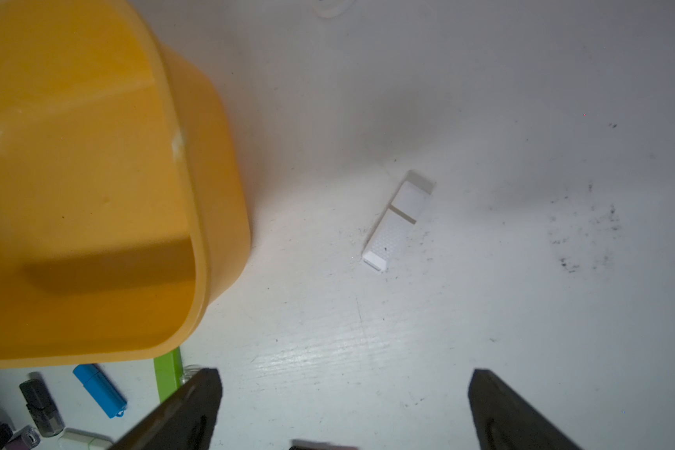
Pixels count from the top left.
Depth-wise, along the approach, the box @ (83, 183) lies in front of the fingers by 12.5 cm.
In this image, the depth of the white flash drive @ (398, 221) is roughly 16.0 cm.
In the left-right direction, the white flash drive @ (398, 221) is displaced from the claw by 3.7 cm right.
The end effector points straight at the box @ (83, 183) after shifting 18.8 cm left and 3.3 cm up.
